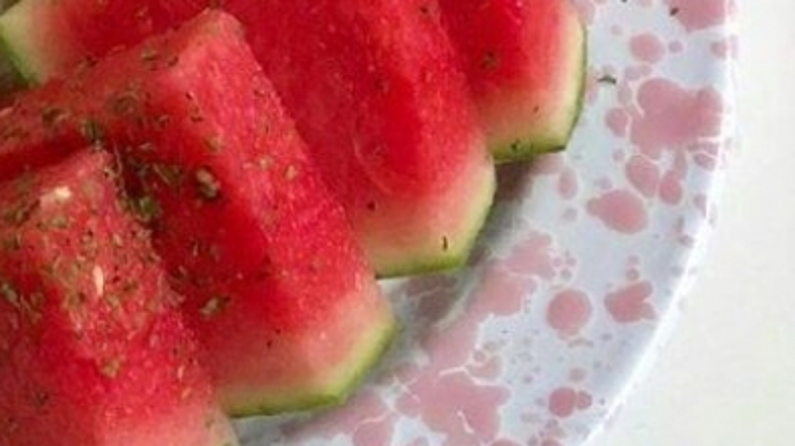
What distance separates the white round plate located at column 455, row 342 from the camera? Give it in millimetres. roughly 455 millimetres
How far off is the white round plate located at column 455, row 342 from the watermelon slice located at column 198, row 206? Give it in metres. roughly 0.044 metres
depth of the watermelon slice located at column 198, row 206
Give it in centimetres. roughly 44.7 centimetres
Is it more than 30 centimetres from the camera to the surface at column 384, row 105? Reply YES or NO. YES
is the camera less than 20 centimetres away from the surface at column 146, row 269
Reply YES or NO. NO
